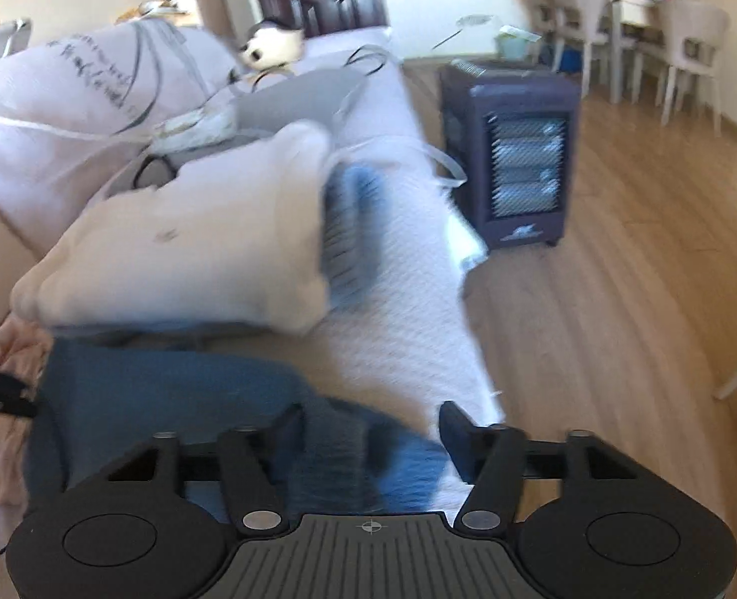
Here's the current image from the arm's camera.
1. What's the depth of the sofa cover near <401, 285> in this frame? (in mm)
It's roughly 269 millimetres from the lens.
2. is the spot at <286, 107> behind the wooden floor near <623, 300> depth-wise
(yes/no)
no
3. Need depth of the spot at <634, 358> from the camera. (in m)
It's about 0.588 metres away.
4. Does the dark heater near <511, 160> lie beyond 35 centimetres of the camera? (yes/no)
yes
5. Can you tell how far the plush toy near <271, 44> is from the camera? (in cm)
The depth is 115.2 centimetres.
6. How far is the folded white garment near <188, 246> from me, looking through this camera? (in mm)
201 millimetres, roughly.
